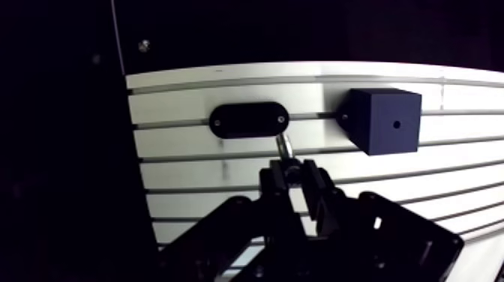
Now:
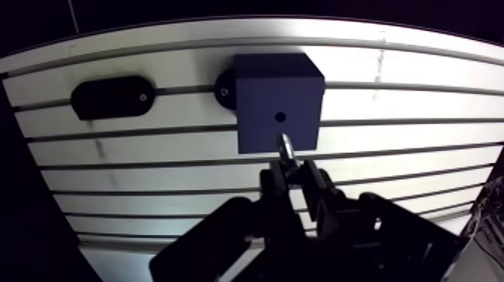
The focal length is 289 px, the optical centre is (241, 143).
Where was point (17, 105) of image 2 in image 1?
[139, 122]
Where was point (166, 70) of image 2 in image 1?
[299, 99]
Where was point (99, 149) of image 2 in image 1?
[224, 170]
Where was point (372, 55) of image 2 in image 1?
[436, 88]
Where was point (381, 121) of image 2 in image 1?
[446, 142]
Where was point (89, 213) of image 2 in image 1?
hidden
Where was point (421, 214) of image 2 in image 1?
[478, 231]
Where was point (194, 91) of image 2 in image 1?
[319, 117]
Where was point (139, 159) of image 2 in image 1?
hidden
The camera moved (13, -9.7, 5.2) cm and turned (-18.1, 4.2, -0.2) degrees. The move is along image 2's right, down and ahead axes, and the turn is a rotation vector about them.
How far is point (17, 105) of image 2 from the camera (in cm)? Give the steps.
Match in image 1: (139, 122)
Lens distortion: too large to triangulate
Depth by eye ≈ 29.7 cm
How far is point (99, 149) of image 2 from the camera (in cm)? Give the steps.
Match in image 1: (224, 170)
Lens distortion: too large to triangulate
Depth by eye ≈ 34.2 cm
